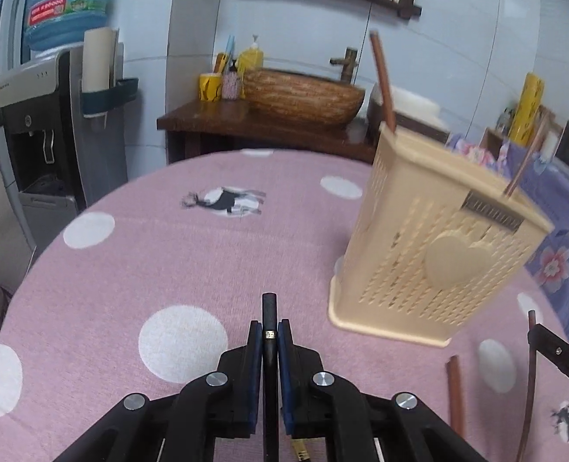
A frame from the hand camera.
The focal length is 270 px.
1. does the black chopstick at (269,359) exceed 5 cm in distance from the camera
yes
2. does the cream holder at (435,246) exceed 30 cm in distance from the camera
no
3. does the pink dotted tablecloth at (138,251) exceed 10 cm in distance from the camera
yes
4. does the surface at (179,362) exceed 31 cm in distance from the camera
no
